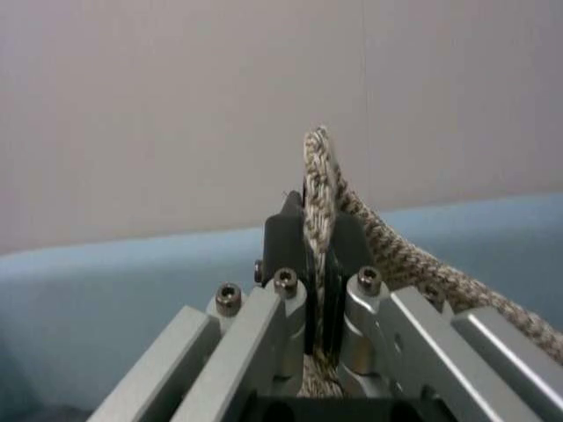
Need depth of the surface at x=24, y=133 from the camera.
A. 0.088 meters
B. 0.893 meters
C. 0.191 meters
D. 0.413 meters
B. 0.893 meters
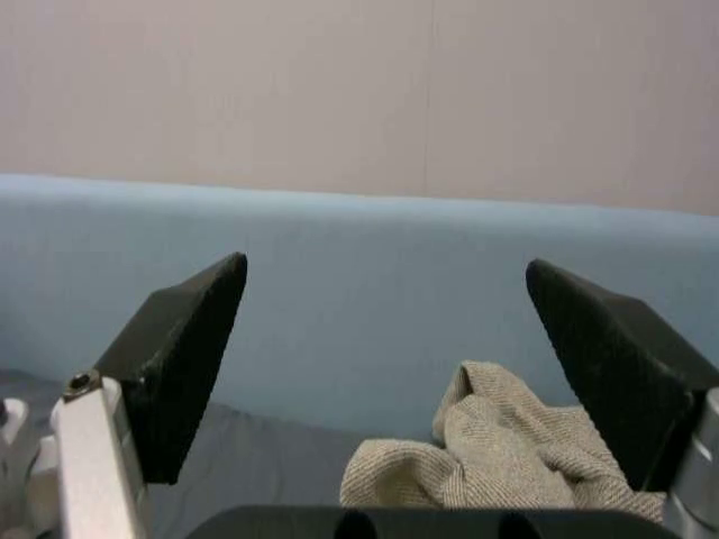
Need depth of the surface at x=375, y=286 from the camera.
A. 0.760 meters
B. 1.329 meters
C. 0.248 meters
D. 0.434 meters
A. 0.760 meters
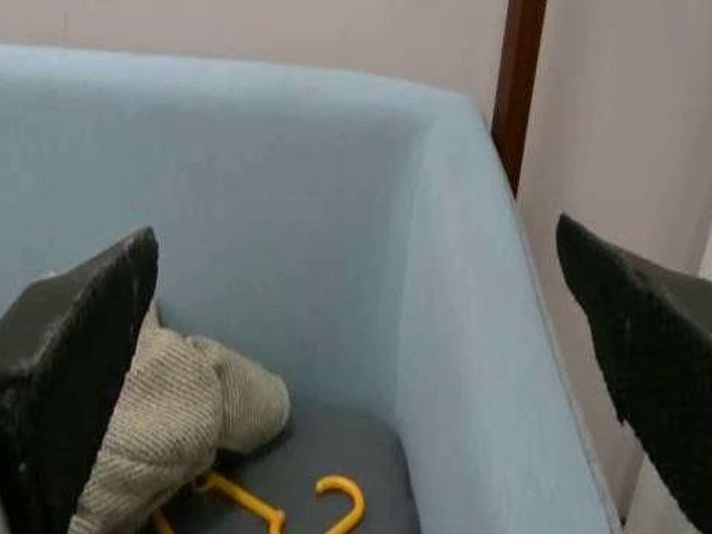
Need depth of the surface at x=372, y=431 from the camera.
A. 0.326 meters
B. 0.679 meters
B. 0.679 meters
